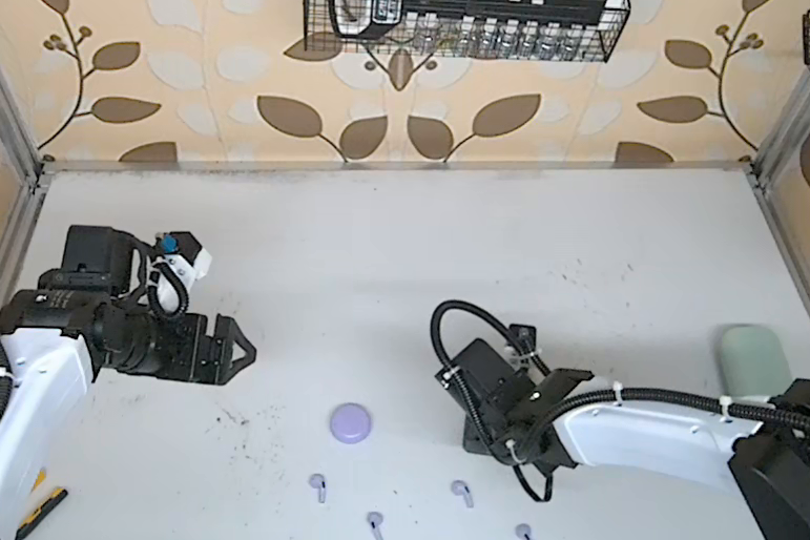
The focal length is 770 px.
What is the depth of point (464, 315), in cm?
81.1
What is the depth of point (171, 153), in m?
1.249
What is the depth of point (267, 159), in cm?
125.1
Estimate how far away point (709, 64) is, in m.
1.115
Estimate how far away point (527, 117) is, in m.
1.197
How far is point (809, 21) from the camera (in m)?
0.861
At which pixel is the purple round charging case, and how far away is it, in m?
(350, 422), 0.941 m
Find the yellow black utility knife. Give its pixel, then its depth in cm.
(61, 493), 89.2 cm
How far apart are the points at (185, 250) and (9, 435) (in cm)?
30.7
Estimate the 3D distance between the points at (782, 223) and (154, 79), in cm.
99.1
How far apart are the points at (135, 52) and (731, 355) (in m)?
0.901
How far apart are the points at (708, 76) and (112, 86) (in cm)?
87.5
